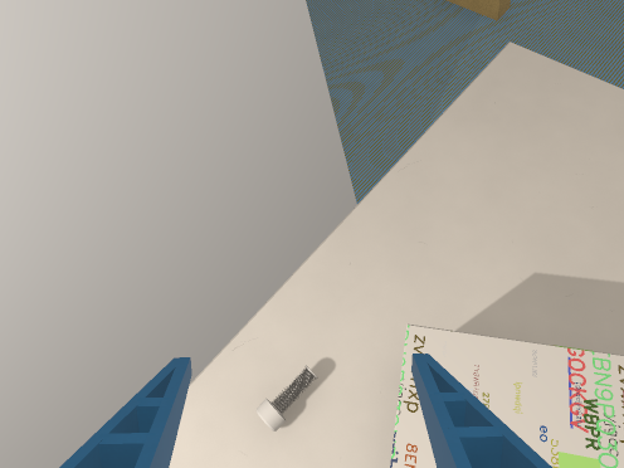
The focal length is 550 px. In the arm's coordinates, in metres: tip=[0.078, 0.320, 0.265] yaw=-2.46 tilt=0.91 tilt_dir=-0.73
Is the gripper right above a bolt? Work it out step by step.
Bolt: pixel (284, 400)
Spot straight below the gripper: (375, 458)
Offset right in the picture ≈ -0.054 m
Offset up in the picture ≈ 0.033 m
Picture right, in the arm's axes = (cos(yaw), sin(yaw)) = (cos(-2.46), sin(-2.46)) = (-0.777, -0.630)
Picture up, in the arm's axes = (-sin(yaw), cos(yaw)) = (0.630, -0.777)
Move = offset right × picture right + offset up × picture up = -0.054 × (-0.777, -0.630) + 0.033 × (0.630, -0.777) = (0.063, 0.008) m
New position = tip + move = (0.078, 0.320) + (0.063, 0.008) = (0.141, 0.328) m
Length of the move = √(0.063² + 0.008²) = 0.064 m
Lined up (within 0.02 m)? 0.064 ≥ 0.02, so no
